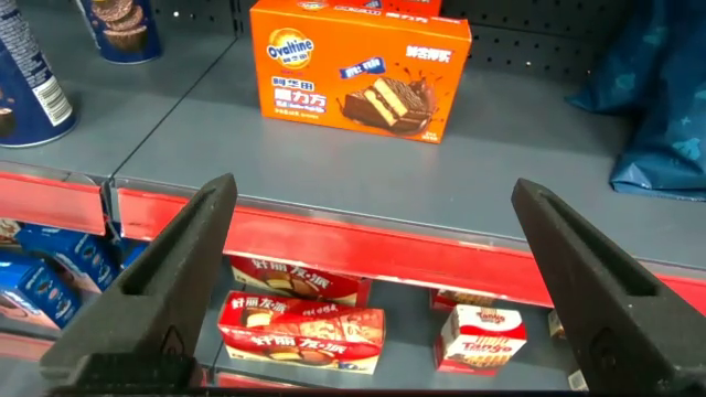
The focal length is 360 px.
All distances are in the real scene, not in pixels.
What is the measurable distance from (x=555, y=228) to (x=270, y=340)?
503mm

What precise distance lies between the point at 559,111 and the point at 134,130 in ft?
1.478

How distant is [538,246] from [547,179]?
0.840 feet

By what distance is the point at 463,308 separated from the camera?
0.535 m

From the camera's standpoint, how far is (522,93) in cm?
44.7

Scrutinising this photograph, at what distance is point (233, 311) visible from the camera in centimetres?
52.5

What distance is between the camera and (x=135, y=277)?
7.9 cm

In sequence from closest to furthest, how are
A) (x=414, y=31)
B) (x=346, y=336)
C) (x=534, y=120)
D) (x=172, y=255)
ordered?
(x=172, y=255) < (x=414, y=31) < (x=534, y=120) < (x=346, y=336)

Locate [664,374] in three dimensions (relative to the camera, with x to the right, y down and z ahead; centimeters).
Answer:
(5.5, 3.2, 6.5)

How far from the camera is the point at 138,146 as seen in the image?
31.1 centimetres

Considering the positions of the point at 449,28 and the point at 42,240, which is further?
the point at 42,240

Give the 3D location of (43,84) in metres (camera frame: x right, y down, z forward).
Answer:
(-0.240, -0.087, 0.283)

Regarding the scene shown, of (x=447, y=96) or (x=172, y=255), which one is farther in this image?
(x=447, y=96)

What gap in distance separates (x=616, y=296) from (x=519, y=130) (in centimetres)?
34.3

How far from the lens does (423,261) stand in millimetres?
277

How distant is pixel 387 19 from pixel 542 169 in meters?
0.196

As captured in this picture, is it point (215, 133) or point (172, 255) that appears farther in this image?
point (215, 133)

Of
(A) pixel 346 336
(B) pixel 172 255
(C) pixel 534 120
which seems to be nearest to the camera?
(B) pixel 172 255

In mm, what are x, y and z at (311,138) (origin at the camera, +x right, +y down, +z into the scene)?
(-37, -53, 335)

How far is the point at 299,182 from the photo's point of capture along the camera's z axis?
0.293 metres

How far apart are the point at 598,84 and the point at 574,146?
0.120 m

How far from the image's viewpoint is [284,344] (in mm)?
532

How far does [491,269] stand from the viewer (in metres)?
0.274
